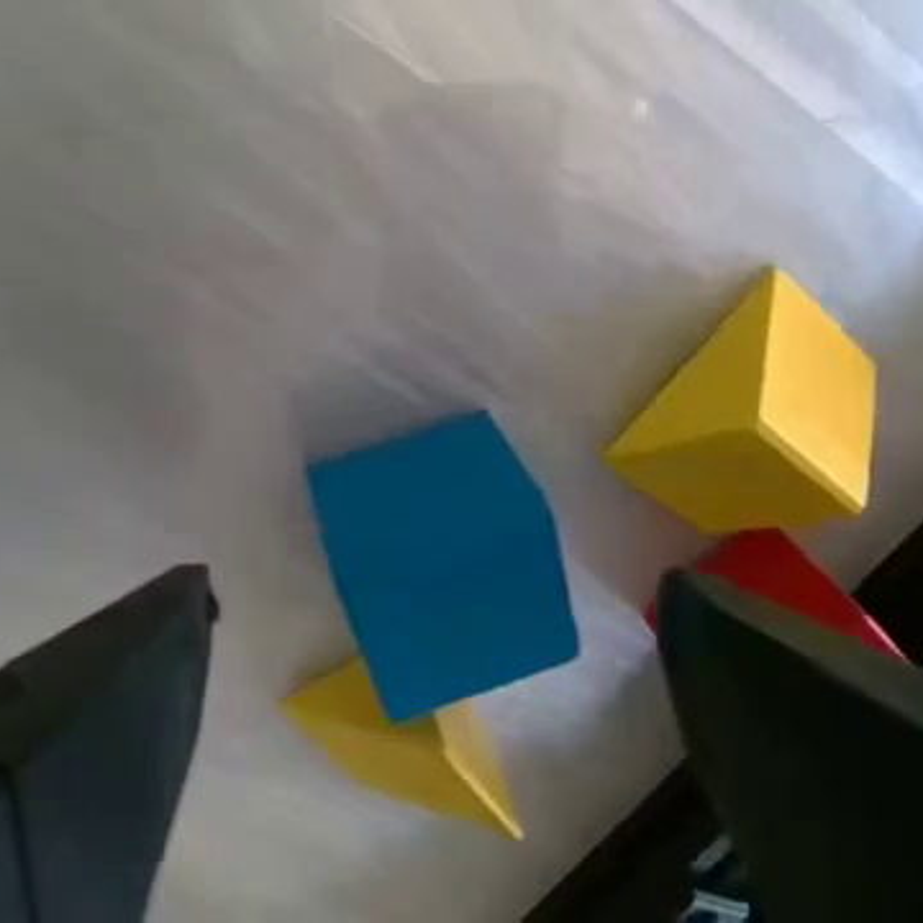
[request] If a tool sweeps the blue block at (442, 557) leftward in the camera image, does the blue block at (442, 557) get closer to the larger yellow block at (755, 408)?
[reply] No.
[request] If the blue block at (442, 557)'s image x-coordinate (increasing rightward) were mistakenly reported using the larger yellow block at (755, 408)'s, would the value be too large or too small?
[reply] Too large.
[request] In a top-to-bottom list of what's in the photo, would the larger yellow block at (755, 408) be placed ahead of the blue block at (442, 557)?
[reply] Yes.
